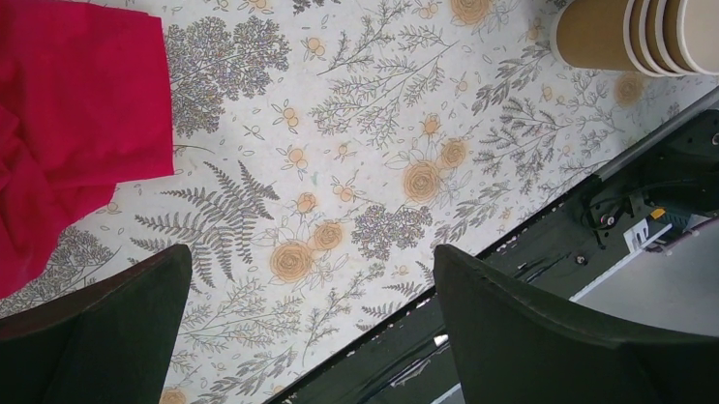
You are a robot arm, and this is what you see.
1. Sideways adjustment for the red cloth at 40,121?
Left by 7.7 inches
2. How deep is the red cloth relative to the fingertips, in the gripper's pointing direction?
5.7 inches
3. Along the approach axis only, how far from the fingertips to the cup at 587,42?
10.1 inches
